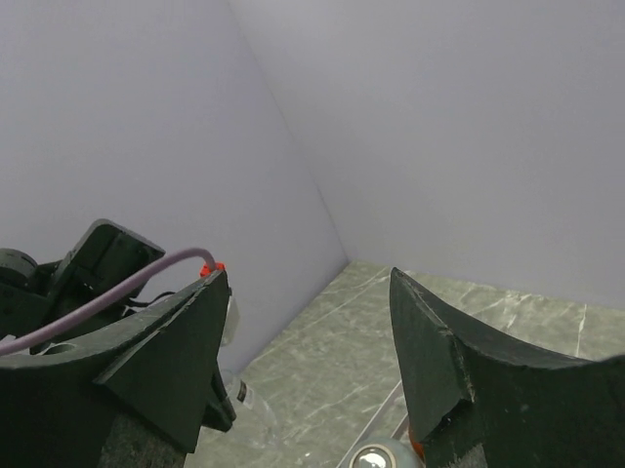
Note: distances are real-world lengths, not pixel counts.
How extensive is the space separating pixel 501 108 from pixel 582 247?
0.247 meters

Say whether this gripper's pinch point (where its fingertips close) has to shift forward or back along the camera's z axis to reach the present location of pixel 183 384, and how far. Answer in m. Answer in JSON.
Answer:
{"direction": "back", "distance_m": 0.048}

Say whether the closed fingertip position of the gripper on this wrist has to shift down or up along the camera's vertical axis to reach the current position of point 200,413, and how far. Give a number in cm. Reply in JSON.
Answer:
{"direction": "down", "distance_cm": 3.7}

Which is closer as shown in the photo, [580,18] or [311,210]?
[580,18]

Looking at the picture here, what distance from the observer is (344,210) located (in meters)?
0.939

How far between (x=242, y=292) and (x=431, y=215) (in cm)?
43.2

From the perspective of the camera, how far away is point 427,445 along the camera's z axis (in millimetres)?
94

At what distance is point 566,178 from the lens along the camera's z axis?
534 millimetres

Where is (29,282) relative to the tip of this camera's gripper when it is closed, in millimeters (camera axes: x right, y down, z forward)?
(-229, 22, 157)

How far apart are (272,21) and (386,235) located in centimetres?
50.2

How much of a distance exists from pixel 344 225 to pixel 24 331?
74.4cm

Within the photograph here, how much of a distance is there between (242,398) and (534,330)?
1.571 ft

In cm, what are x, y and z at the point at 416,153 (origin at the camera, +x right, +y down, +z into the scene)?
(17.4, -14.1, 68.8)

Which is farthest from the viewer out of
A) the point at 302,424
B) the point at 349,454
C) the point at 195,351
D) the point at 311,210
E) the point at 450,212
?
the point at 311,210

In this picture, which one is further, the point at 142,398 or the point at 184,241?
the point at 184,241

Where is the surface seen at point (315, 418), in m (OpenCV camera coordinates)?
(-0.007, 0.319, 0.650)

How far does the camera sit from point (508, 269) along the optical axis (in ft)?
2.285

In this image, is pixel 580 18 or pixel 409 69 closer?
pixel 580 18

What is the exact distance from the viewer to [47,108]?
0.601m

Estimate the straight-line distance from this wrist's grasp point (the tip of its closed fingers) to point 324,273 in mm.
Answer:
852

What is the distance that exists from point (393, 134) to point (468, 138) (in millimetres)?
144

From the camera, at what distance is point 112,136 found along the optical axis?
66.1 cm

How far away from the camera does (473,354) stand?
0.228 ft

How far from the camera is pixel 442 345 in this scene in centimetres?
8.1

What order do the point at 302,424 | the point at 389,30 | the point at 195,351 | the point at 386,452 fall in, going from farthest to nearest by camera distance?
the point at 302,424 → the point at 389,30 → the point at 386,452 → the point at 195,351

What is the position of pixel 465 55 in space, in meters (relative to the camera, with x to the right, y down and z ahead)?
(0.202, -0.245, 0.527)

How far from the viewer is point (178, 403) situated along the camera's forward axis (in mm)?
99
